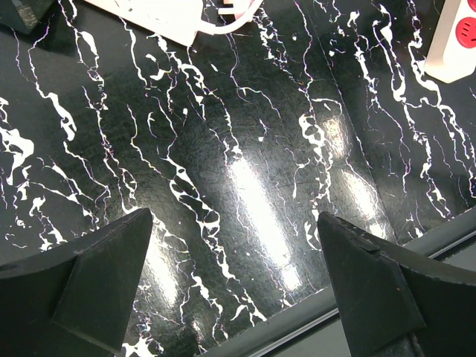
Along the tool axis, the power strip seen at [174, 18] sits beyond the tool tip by 227 millimeters.
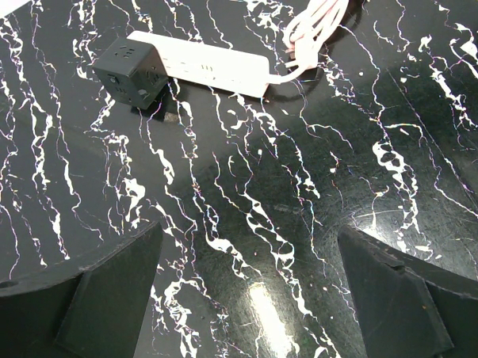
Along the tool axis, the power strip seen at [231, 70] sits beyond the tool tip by 272 millimeters.
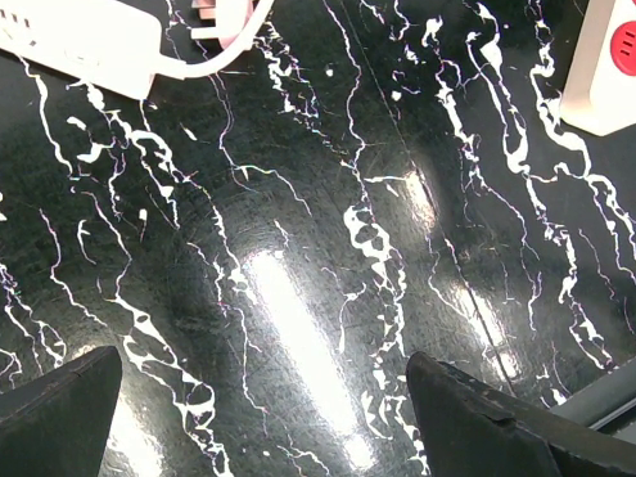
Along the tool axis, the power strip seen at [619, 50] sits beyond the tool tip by 265 millimeters.
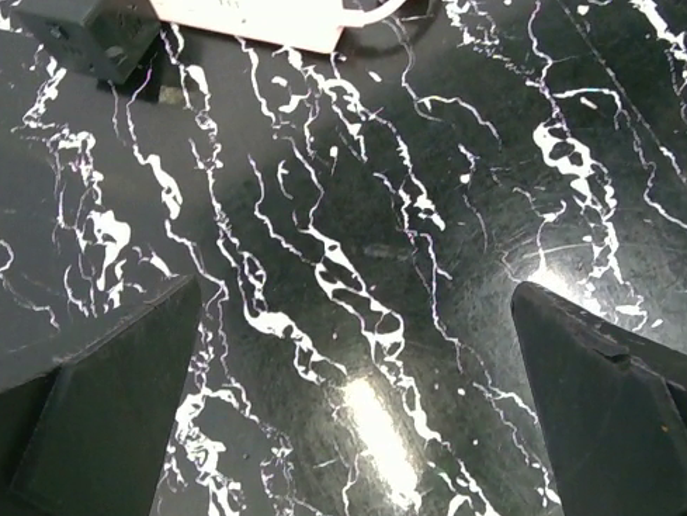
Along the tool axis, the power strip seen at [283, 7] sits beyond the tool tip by 261 millimeters.
